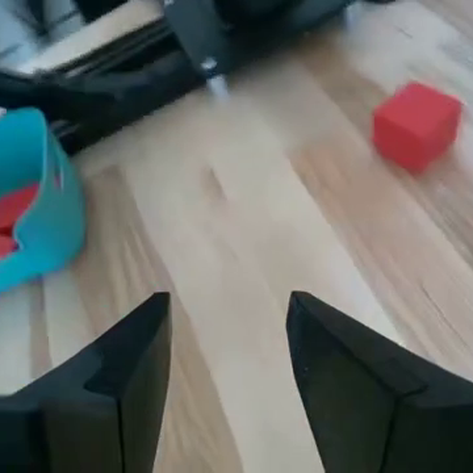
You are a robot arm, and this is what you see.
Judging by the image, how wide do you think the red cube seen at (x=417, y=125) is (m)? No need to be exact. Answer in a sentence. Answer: Side to side, the width of the red cube seen at (x=417, y=125) is about 0.04 metres.
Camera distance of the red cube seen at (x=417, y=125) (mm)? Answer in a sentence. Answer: The red cube seen at (x=417, y=125) has a depth from the camera of 203 millimetres.
